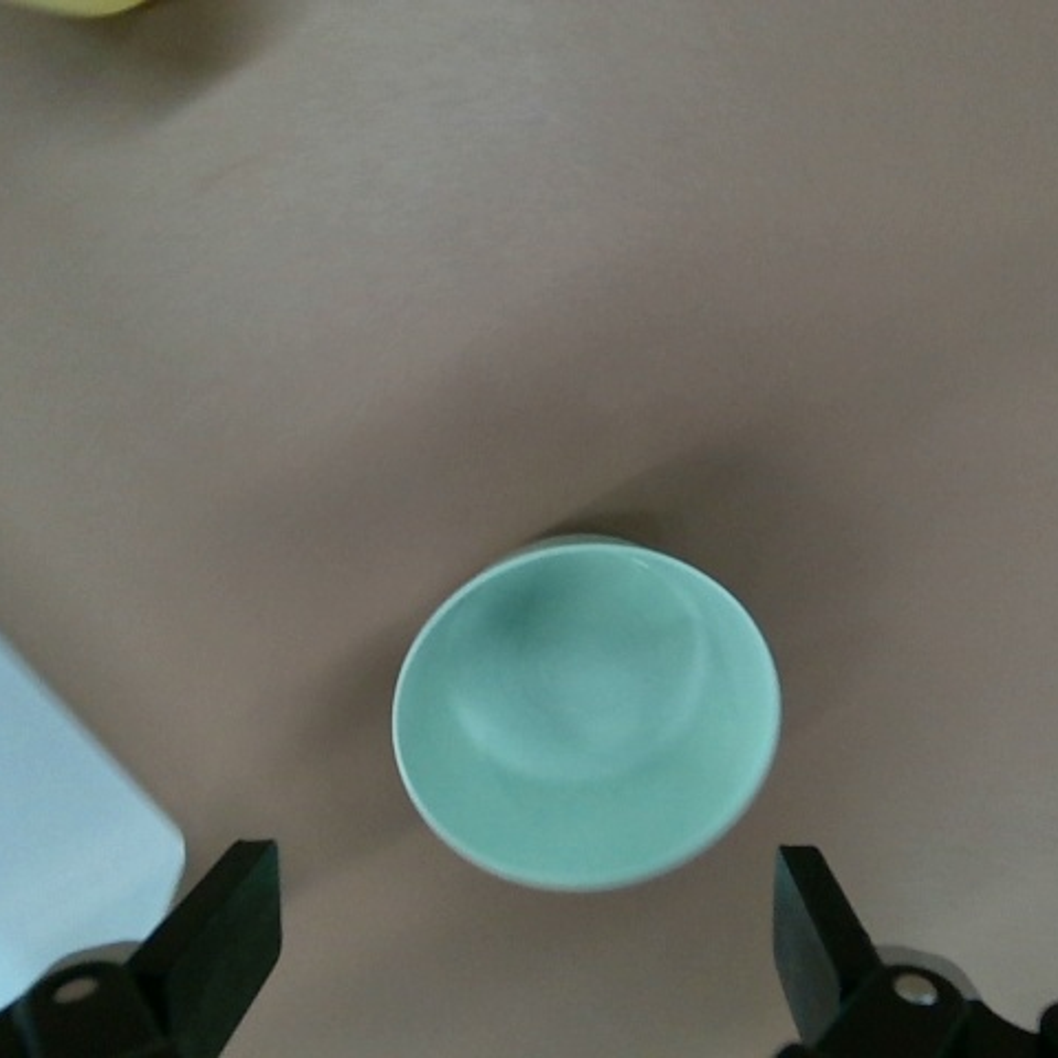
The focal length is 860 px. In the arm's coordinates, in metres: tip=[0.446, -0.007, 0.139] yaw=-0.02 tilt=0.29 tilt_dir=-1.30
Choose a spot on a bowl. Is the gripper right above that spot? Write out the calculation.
Bowl: pixel (589, 715)
Where the gripper would land: (518, 588)
Offset right in the picture ≈ 0.022 m
Offset up in the picture ≈ -0.053 m
Picture right, in the arm's axes = (cos(yaw), sin(yaw)) = (cos(-0.02), sin(-0.02)) = (1.000, -0.020)
Picture up, in the arm's axes = (-sin(yaw), cos(yaw)) = (0.020, 1.000)
Move = offset right × picture right + offset up × picture up = 0.022 × (1.000, -0.020) + (-0.053) × (0.020, 1.000) = (0.021, -0.053) m
Target = tip + move = (0.446, -0.007) + (0.021, -0.053) = (0.467, -0.060) m
Length of the move = √(0.021² + (-0.053)²) = 0.057 m
Lined up (within 0.02 m)? 0.057 ≥ 0.02, so no
